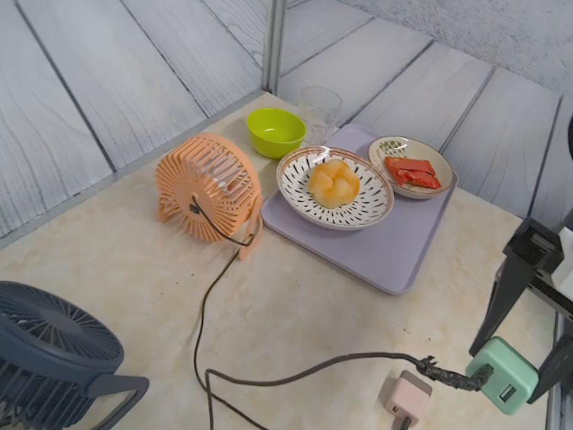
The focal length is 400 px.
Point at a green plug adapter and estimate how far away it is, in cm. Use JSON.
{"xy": [511, 381], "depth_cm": 26.2}
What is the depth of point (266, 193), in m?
0.66
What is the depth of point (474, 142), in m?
0.82
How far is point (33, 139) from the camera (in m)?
0.49
